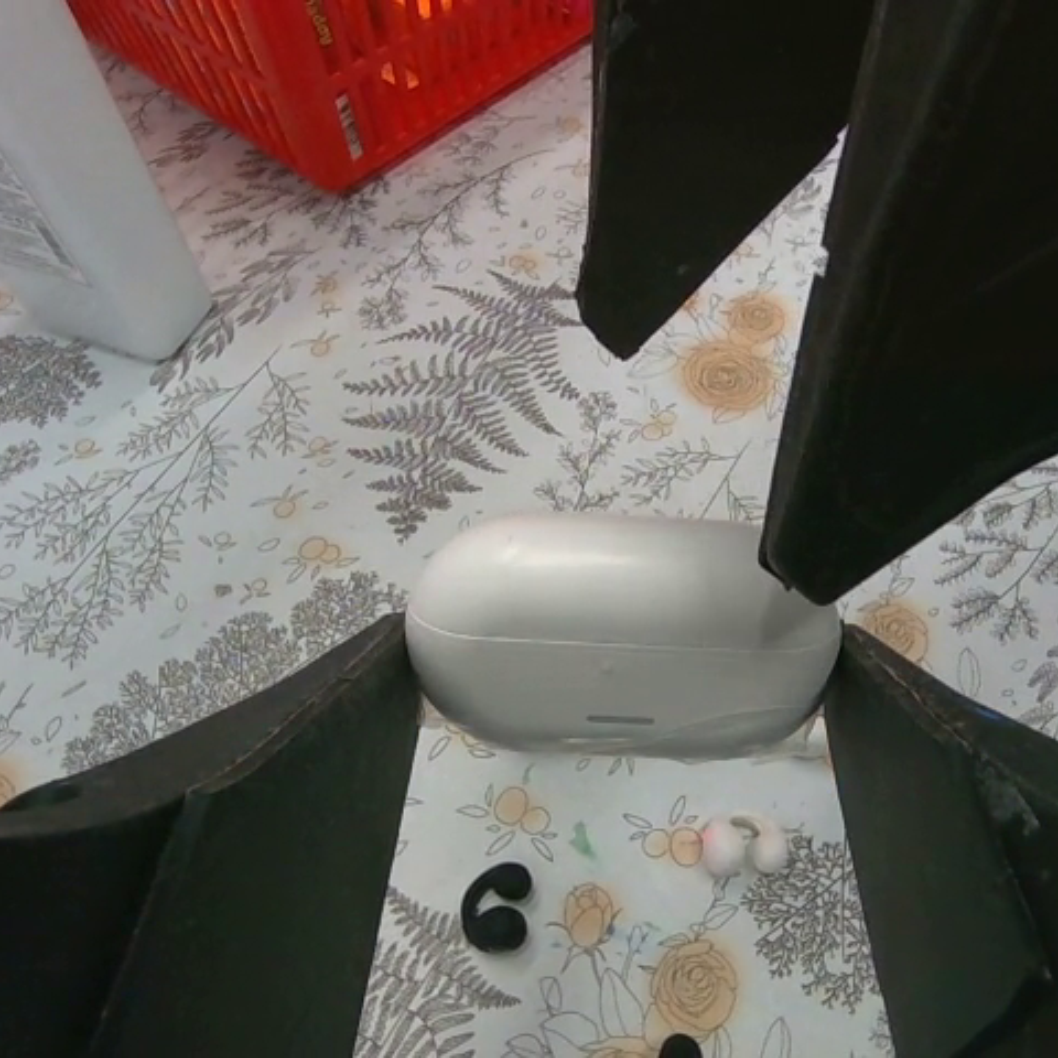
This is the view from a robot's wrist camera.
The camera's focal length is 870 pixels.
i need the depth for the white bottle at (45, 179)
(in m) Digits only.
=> 0.311
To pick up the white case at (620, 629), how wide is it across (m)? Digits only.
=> 0.036
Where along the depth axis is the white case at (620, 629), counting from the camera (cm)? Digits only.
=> 12.4
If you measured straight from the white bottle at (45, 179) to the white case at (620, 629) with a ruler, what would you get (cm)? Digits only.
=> 31.7
